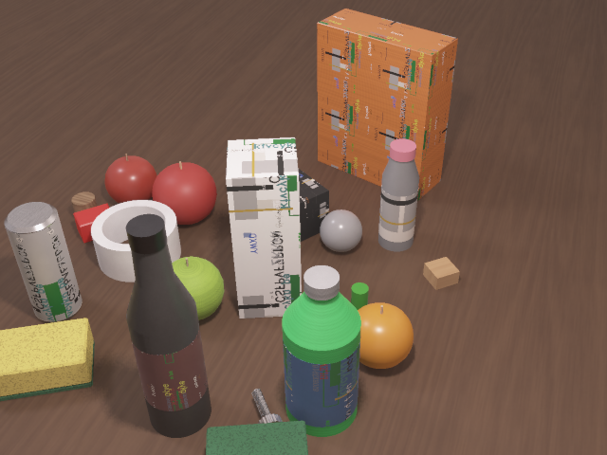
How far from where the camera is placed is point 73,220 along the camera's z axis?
3.120ft

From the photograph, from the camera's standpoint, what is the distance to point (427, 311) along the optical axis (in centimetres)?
80.5

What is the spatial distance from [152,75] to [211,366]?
0.71 meters

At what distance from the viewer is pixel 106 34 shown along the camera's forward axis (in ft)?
4.75

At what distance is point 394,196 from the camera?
0.84 metres

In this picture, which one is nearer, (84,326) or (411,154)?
(84,326)

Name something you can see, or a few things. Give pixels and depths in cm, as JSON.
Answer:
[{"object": "can", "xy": [44, 261], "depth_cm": 74.3}, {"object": "bottle", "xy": [165, 335], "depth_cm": 59.2}]

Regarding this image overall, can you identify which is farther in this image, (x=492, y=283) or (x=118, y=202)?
(x=118, y=202)

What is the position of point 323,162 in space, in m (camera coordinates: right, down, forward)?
(0.030, -0.096, 1.051)

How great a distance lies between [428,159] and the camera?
948mm

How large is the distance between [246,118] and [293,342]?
2.054ft

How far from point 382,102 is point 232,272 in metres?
0.29

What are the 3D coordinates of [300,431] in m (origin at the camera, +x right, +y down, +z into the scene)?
(-0.003, 0.183, 0.639)

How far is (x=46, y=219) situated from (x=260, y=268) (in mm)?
224

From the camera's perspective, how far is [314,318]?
1.969 ft

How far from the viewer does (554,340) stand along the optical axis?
0.77 metres

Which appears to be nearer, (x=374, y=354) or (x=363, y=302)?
(x=374, y=354)

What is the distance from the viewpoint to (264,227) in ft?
2.37
